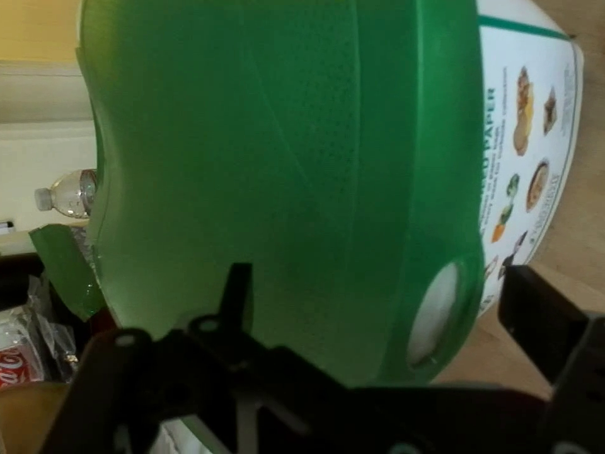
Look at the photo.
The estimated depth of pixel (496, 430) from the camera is 3.4 inches.
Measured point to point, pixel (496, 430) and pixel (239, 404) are 1.9 inches apart.
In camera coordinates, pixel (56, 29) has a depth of 99.4 inches.
